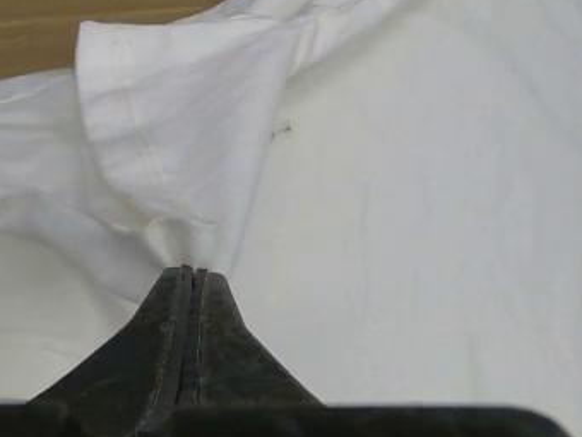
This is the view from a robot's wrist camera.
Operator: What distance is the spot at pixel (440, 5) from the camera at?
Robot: The depth is 417mm.
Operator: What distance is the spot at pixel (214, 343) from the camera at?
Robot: The depth is 99mm.
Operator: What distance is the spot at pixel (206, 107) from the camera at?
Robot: The depth is 264mm.
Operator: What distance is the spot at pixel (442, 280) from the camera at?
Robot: The depth is 371mm.
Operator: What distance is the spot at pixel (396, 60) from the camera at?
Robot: The depth is 392mm.
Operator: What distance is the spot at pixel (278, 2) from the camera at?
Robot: The depth is 362mm.
